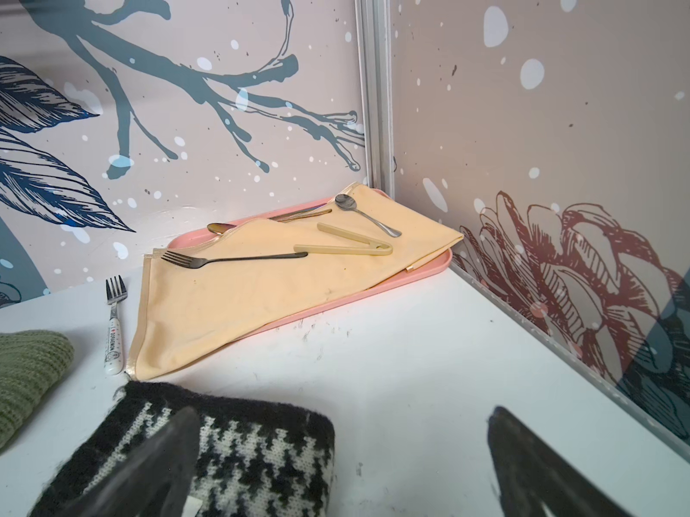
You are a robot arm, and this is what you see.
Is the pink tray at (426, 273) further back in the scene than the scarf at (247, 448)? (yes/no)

Yes.

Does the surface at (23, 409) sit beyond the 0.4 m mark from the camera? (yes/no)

No.

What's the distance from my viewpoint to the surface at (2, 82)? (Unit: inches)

14 in.

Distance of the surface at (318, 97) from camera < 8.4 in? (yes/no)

No.

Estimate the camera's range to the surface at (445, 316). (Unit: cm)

31 cm.

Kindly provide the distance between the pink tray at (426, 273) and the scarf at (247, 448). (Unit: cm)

26 cm.

